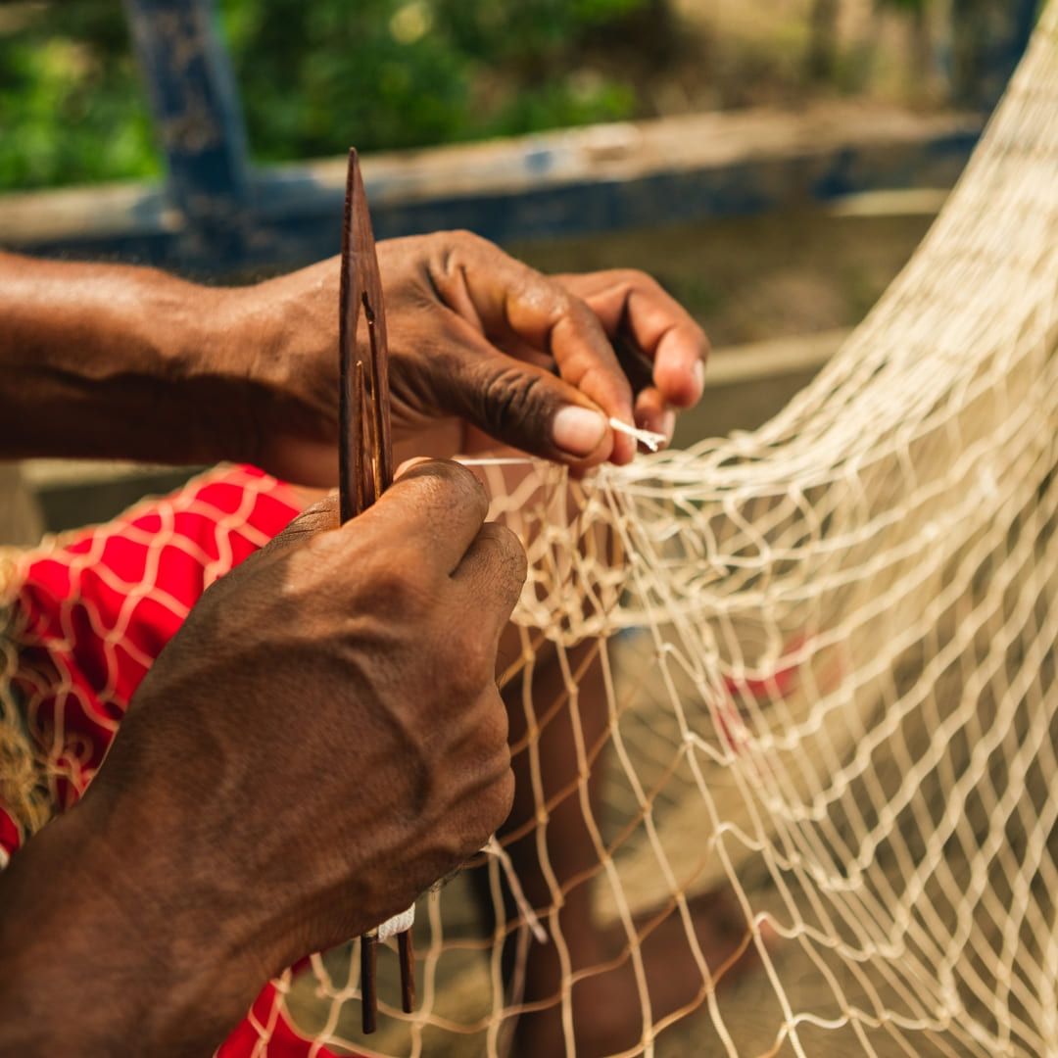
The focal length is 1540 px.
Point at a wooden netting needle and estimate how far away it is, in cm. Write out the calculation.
Position in the image: (364, 461)
Endpoints: (352, 150), (377, 1020)
Size in the image = √((377 - 352)² + (1020 - 150)²) = 870 px
Physical size ≈ 21.5 cm
Depth = focal length × physical size / size in the image = 1540 × 21.5 / 870 = 38.1 cm
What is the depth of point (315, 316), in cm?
52.8
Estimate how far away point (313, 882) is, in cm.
36.6
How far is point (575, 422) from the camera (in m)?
0.481
